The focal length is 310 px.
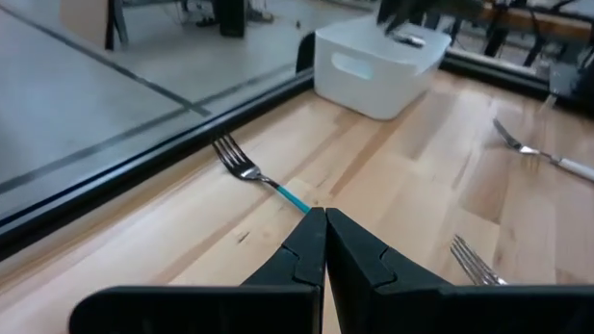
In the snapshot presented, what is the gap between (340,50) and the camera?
387 millimetres

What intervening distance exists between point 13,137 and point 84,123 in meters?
0.330

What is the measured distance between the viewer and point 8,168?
1499 millimetres

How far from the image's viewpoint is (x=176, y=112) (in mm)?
2031

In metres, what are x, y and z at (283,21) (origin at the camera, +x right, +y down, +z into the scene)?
(-0.172, -1.853, 3.971)

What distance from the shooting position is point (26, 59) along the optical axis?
2409 millimetres

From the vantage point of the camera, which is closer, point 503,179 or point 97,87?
point 503,179

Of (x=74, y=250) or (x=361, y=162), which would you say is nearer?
(x=74, y=250)

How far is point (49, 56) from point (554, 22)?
328.1 centimetres

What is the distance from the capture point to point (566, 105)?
1.641 feet

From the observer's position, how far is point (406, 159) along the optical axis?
0.345m

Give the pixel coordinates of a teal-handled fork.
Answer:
(270, 181)

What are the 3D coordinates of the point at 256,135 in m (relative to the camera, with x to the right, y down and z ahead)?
(-0.045, -0.036, 0.352)

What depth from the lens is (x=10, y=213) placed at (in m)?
0.211

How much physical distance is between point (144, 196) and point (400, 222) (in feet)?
0.719

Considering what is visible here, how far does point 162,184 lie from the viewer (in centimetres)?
27.4

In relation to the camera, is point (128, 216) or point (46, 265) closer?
point (46, 265)

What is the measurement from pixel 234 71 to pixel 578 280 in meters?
2.648
